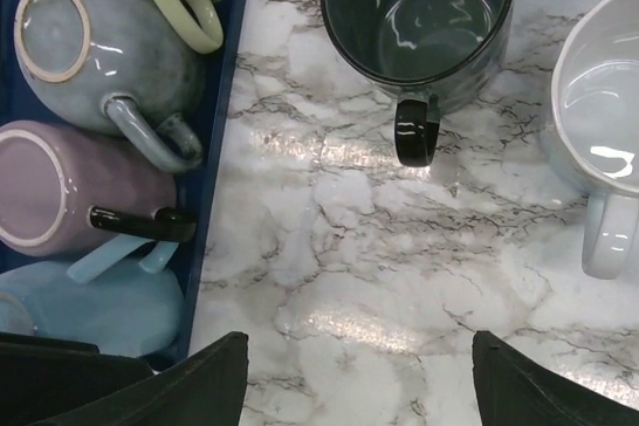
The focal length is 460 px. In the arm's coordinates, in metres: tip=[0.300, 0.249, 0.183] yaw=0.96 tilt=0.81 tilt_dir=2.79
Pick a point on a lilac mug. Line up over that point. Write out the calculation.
Lilac mug: pixel (53, 186)
Where the gripper would land: (432, 287)
Offset right in the picture ≈ -0.214 m
Offset up in the picture ≈ 0.066 m
Picture right, in the arm's axes = (cos(yaw), sin(yaw)) = (cos(0.96), sin(0.96)) = (0.574, 0.819)
Picture up, in the arm's axes = (-sin(yaw), cos(yaw)) = (-0.819, 0.574)
Move = offset right · picture right + offset up · picture up = -0.214 · (0.574, 0.819) + 0.066 · (-0.819, 0.574) = (-0.177, -0.137) m
New position = tip + move = (0.300, 0.249) + (-0.177, -0.137) = (0.123, 0.112) m
Length of the move = √((-0.177)² + (-0.137)²) = 0.224 m
Already lined up (within 0.02 m)? 0.224 ≥ 0.02, so no
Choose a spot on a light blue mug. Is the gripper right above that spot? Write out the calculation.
Light blue mug: pixel (100, 309)
Where the gripper would land: (432, 287)
Offset right in the picture ≈ -0.192 m
Offset up in the picture ≈ -0.009 m
Picture right, in the arm's axes = (cos(yaw), sin(yaw)) = (cos(0.96), sin(0.96)) = (0.574, 0.819)
Picture up, in the arm's axes = (-sin(yaw), cos(yaw)) = (-0.819, 0.574)
Move = offset right · picture right + offset up · picture up = -0.192 · (0.574, 0.819) + (-0.009) · (-0.819, 0.574) = (-0.103, -0.162) m
New position = tip + move = (0.300, 0.249) + (-0.103, -0.162) = (0.197, 0.087) m
Length of the move = √((-0.103)² + (-0.162)²) = 0.192 m
Lined up (within 0.02 m)? 0.192 ≥ 0.02, so no
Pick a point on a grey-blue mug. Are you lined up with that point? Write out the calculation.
Grey-blue mug: pixel (88, 57)
Where the gripper would land: (432, 287)
Offset right in the picture ≈ -0.178 m
Offset up in the picture ≈ 0.135 m
Picture right, in the arm's axes = (cos(yaw), sin(yaw)) = (cos(0.96), sin(0.96)) = (0.574, 0.819)
Picture up, in the arm's axes = (-sin(yaw), cos(yaw)) = (-0.819, 0.574)
Move = offset right · picture right + offset up · picture up = -0.178 · (0.574, 0.819) + 0.135 · (-0.819, 0.574) = (-0.213, -0.068) m
New position = tip + move = (0.300, 0.249) + (-0.213, -0.068) = (0.087, 0.181) m
Length of the move = √((-0.213)² + (-0.068)²) = 0.224 m
Lined up (within 0.02 m)? 0.224 ≥ 0.02, so no
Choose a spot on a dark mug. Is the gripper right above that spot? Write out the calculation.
Dark mug: pixel (416, 40)
Where the gripper would land: (432, 287)
Offset right in the picture ≈ -0.009 m
Offset up in the picture ≈ 0.157 m
Picture right, in the arm's axes = (cos(yaw), sin(yaw)) = (cos(0.96), sin(0.96)) = (0.574, 0.819)
Picture up, in the arm's axes = (-sin(yaw), cos(yaw)) = (-0.819, 0.574)
Move = offset right · picture right + offset up · picture up = -0.009 · (0.574, 0.819) + 0.157 · (-0.819, 0.574) = (-0.134, 0.083) m
New position = tip + move = (0.300, 0.249) + (-0.134, 0.083) = (0.166, 0.332) m
Length of the move = √((-0.134)² + 0.083²) = 0.158 m
Lined up (within 0.02 m)? 0.158 ≥ 0.02, so no
